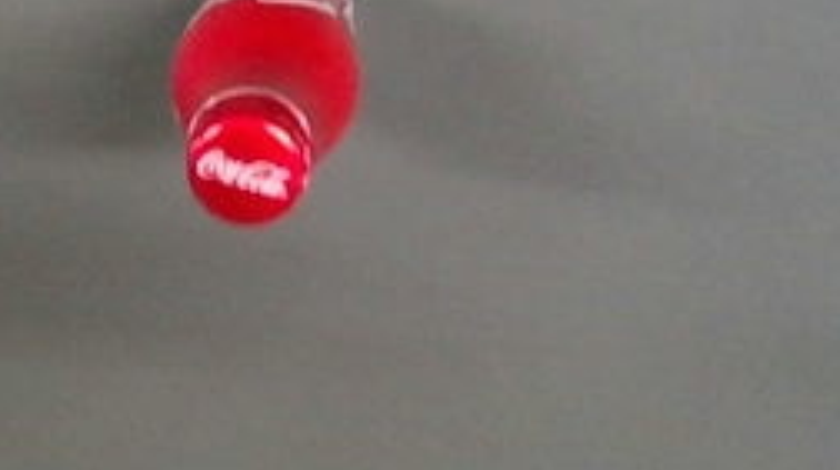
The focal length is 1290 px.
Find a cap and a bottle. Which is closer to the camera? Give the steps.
Cap: at (251, 158), depth ≈ 27.9 cm
Bottle: at (268, 58), depth ≈ 30.9 cm
Depths: 27.9 < 30.9
Closer: cap
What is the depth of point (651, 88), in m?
0.46
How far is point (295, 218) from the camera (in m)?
0.48
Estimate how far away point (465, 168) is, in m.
0.47
